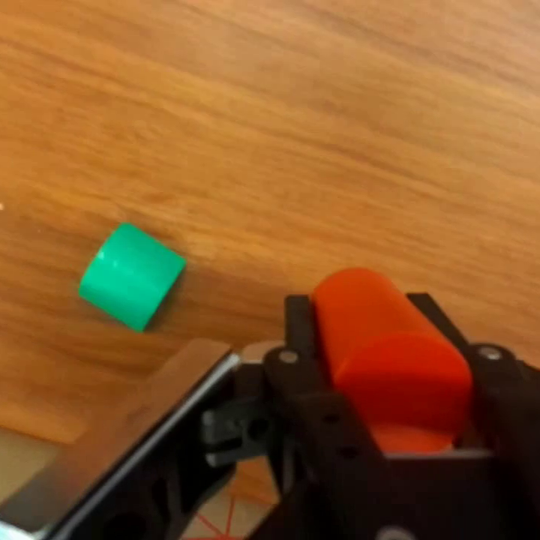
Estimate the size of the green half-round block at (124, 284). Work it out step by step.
Actual size ≈ 3.4 cm
Opposite edges: (107, 312), (154, 239)
Apparent size = √((154 − 107)² + (312 − 239)²) = 87 px
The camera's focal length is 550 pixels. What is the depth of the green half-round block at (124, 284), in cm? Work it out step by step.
Depth = focal length × actual size ÷ apparent size = 550 × 3.4 ÷ 87 = 21.5 cm
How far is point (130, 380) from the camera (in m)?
0.244
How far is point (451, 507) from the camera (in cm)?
8.5
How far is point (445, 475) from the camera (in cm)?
9.2
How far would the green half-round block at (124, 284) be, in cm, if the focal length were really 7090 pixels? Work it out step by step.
Depth = focal length × actual size ÷ apparent size = 7090 × 3.4 ÷ 87 = 277.1 cm
